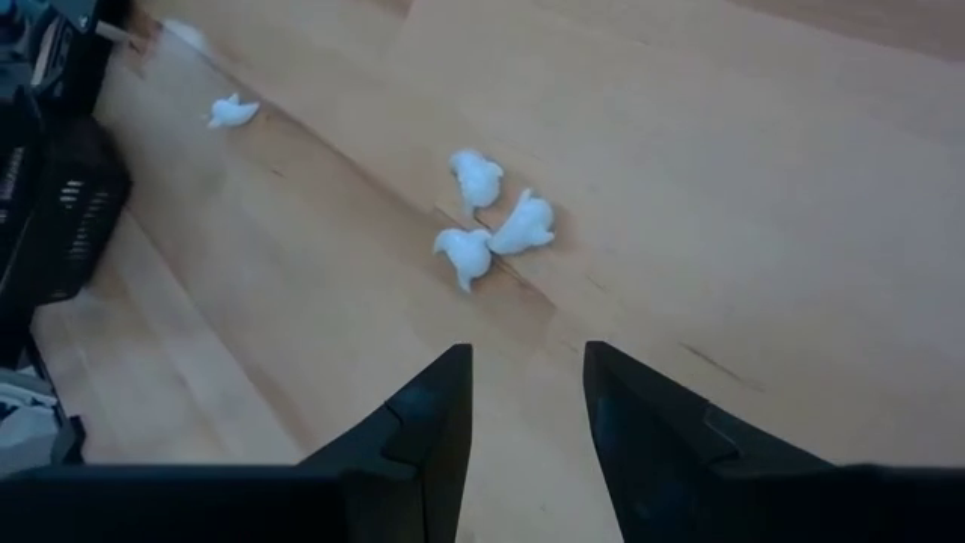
Question for the scene: gripper goes 200 mm ahead in its facing direction — is the white Halloween decoration trinket located at (463, 243) still beyond it? Write 1 for yes and 0 for no.
=> 0
How far is the fingertip position from the small white trinket located at (477, 172) (mm)? Just the number.
=> 99
In this picture, the white Halloween decoration trinket located at (463, 243) is left of the gripper or right?
=> left
What is the vertical displacement of the white Halloween decoration trinket located at (463, 243) from the gripper axis in the end effector's frame (mm)? Just the number. Count up as positive.
=> +1
